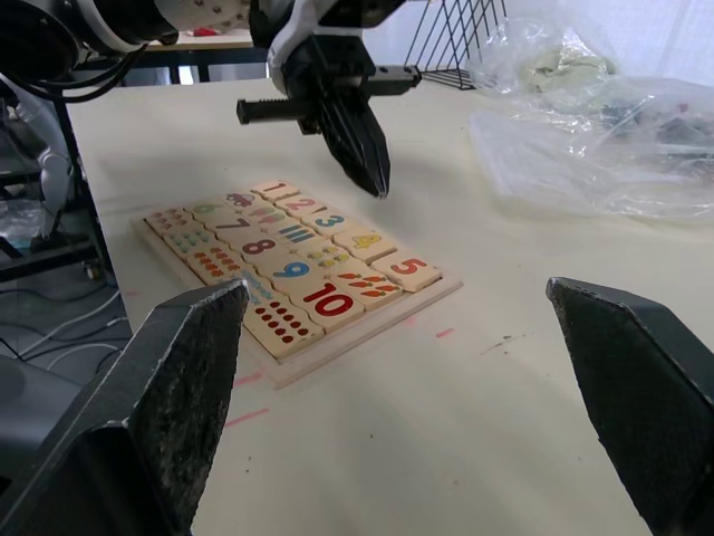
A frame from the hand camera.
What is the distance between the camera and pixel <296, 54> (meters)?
The camera is 0.269m from pixel <296, 54>.
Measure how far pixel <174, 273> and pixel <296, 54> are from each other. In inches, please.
I'd say 6.1in.
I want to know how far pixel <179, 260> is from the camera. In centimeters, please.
Close to 26.6cm.
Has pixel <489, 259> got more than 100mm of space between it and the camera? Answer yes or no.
yes
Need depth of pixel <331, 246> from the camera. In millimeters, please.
Roughly 281mm from the viewpoint.
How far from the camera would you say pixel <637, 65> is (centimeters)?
Depth: 72.8cm.
